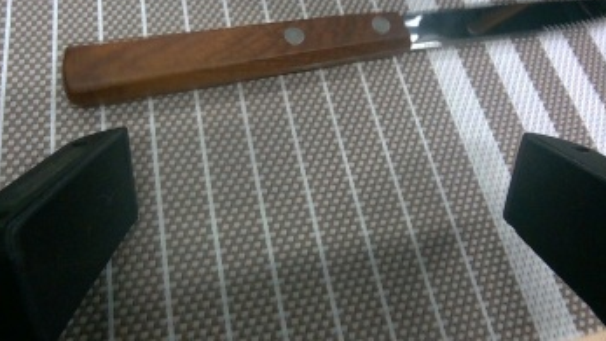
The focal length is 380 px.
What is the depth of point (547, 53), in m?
0.13
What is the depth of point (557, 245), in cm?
7.5
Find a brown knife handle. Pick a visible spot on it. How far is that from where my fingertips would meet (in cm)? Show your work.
Where the fingertips would meet: pixel (317, 156), depth ~ 11.4 cm
Brown knife handle: pixel (116, 72), depth ~ 9.9 cm
Forward = object depth - fingertip depth = 9.9 - 11.4 = -1.5 cm
Right of the fingertips ~ -5.4 cm
Down from the fingertips ~ -2.3 cm
Total distance = sqrt(forward**2 + right**2 + down**2) = sqrt((-1.5)**2 + (-5.4)**2 + (-2.3)**2) = 6.1 cm
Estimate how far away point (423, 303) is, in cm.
9.6
